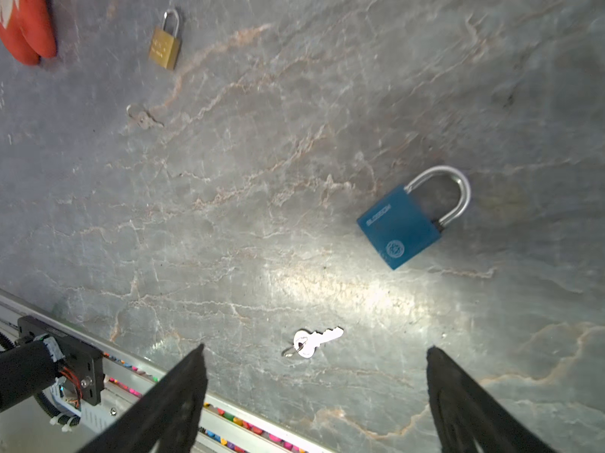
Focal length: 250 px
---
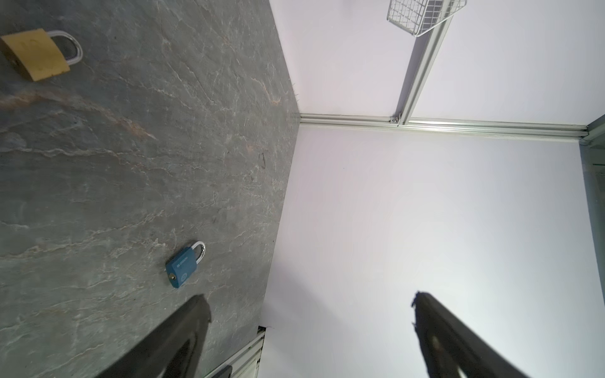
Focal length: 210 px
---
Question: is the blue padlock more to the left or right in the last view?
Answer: left

